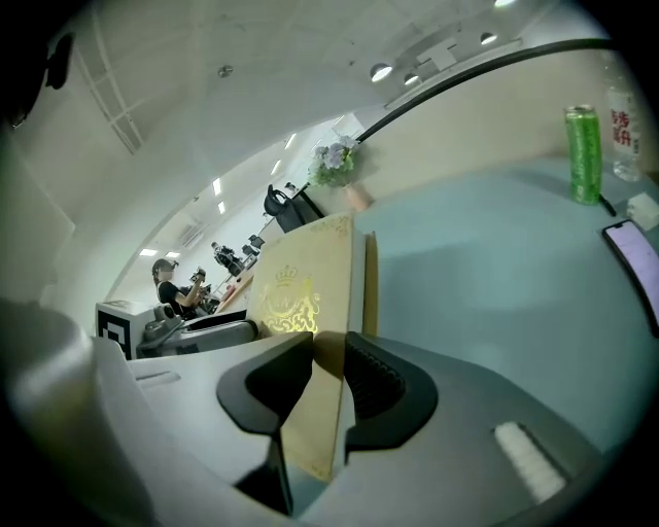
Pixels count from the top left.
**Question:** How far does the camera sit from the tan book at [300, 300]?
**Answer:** Looking through the camera, the tan book at [300, 300] is about 13 centimetres away.

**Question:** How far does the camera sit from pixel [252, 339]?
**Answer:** Looking through the camera, pixel [252, 339] is about 14 centimetres away.

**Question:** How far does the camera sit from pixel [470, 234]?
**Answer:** Looking through the camera, pixel [470, 234] is about 22 centimetres away.

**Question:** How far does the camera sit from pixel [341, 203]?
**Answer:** Looking through the camera, pixel [341, 203] is about 79 centimetres away.

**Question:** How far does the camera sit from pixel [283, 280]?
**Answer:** Looking through the camera, pixel [283, 280] is about 14 centimetres away.

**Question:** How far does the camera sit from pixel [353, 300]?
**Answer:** Looking through the camera, pixel [353, 300] is about 11 centimetres away.

